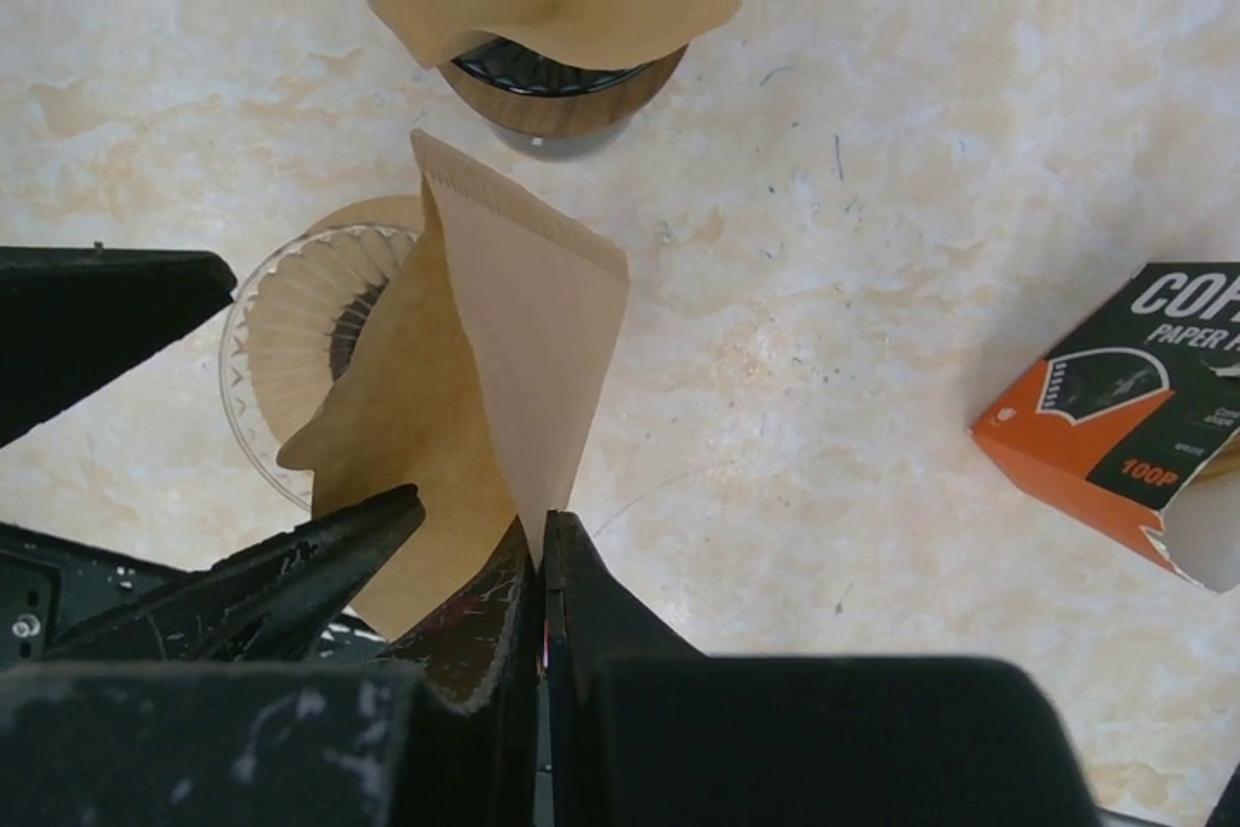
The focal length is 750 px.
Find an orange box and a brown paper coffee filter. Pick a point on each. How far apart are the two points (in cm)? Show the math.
Orange box: pixel (1118, 417), depth ≈ 34.3 cm
Brown paper coffee filter: pixel (586, 33), depth ≈ 18.7 cm
Difference in the image plane ≈ 27.0 cm
Depth difference = 34.3 − 18.7 = 15.6 cm
Distance = √(difference in the image plane² + depth difference²) = √(27.0² + 15.6²) = 31.2 cm
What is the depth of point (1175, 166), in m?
0.40
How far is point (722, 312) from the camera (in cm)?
41.5
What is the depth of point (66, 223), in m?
0.41
